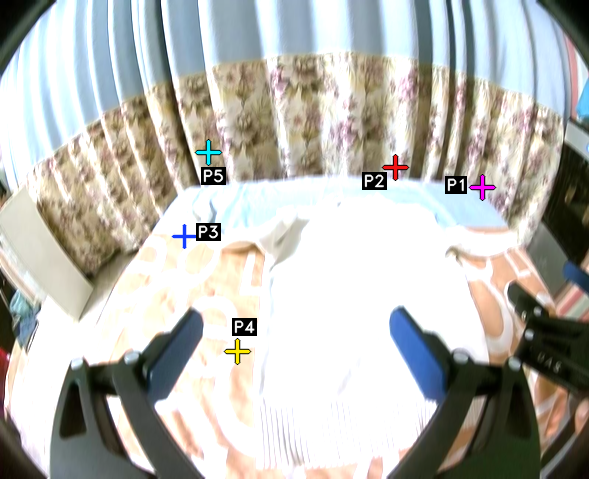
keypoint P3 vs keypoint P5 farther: keypoint P5
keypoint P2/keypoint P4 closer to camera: keypoint P4
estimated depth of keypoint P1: 72.8 centimeters
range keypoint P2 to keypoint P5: 74.0 centimeters
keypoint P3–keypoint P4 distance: 33.7 centimeters
